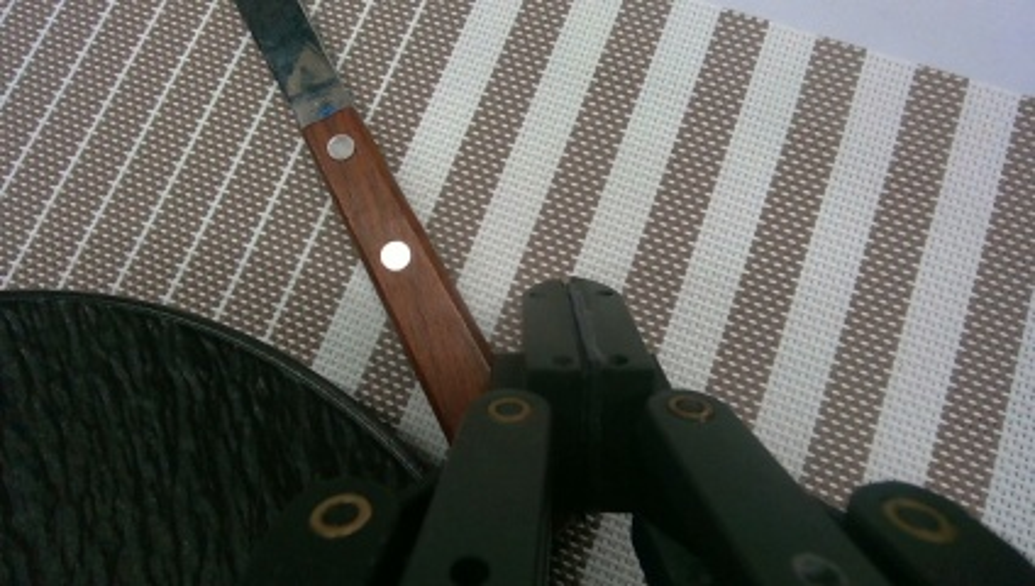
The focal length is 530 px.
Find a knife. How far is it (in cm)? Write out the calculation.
Location: (391, 262)
Endpoints: (343, 219), (398, 192)
Size in pixels = √((398 − 343)² + (219 − 192)²) = 61 px
Physical size ≈ 1.2 cm
Depth = focal length × physical size / size in pixels = 530 × 1.2 / 61 = 10.4 cm
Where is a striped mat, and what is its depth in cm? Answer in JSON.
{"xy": [782, 220], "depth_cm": 11.3}
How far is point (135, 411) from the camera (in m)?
0.095
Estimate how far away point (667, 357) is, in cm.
10.9
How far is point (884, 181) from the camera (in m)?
0.114
